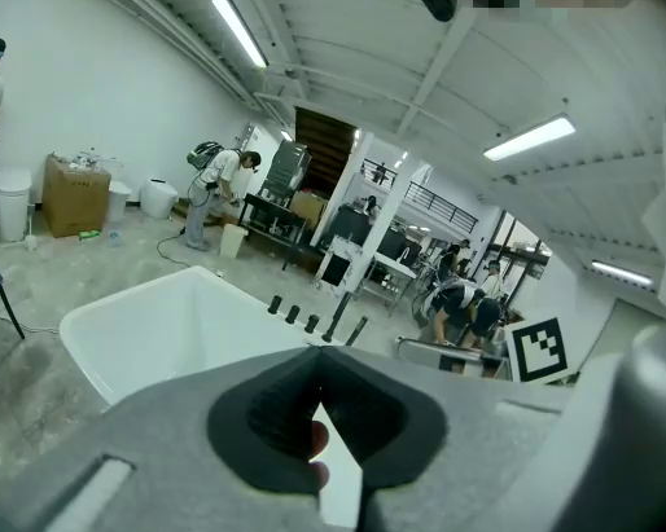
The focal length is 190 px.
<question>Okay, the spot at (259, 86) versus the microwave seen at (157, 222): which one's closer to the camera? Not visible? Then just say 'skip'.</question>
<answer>skip</answer>
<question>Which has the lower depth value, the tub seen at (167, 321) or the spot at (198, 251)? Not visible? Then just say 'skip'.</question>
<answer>tub seen at (167, 321)</answer>
